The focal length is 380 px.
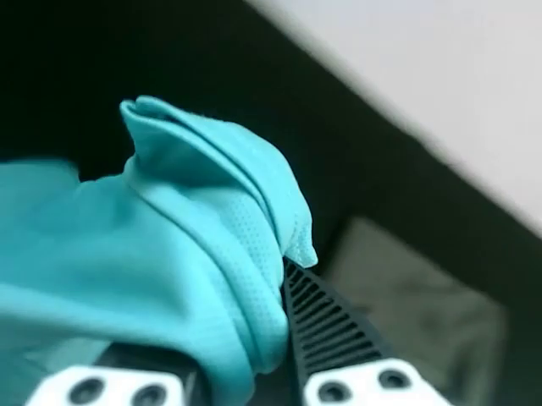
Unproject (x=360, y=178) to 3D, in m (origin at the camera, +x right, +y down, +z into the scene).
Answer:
(0.079, -0.025, 0.379)

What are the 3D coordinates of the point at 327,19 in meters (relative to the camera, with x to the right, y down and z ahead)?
(0.049, -0.194, 0.403)

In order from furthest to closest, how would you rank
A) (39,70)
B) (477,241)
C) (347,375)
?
(477,241) > (39,70) > (347,375)

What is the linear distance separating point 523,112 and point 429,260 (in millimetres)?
217

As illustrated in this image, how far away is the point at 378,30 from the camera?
1.350 feet

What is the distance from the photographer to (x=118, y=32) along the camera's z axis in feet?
1.08

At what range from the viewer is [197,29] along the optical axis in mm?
357

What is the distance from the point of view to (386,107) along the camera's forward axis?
1.358ft

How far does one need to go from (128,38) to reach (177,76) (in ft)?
0.17

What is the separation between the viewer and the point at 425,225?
1.276 ft

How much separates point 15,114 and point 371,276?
0.32 meters

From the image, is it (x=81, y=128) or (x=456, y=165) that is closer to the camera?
(x=81, y=128)

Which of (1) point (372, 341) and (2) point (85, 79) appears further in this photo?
(2) point (85, 79)

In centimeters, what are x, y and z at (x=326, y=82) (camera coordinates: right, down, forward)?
(4.7, -12.5, 39.4)

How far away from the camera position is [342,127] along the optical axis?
38.7 centimetres

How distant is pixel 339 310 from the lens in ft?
0.34

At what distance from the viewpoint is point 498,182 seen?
437 millimetres

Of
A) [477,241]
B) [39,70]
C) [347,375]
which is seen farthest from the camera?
[477,241]

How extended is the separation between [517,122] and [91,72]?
44.5 cm

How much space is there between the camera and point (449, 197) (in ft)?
1.35

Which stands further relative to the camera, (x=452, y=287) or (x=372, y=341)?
(x=452, y=287)

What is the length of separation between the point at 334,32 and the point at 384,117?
105 millimetres

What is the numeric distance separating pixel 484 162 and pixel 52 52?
438 mm
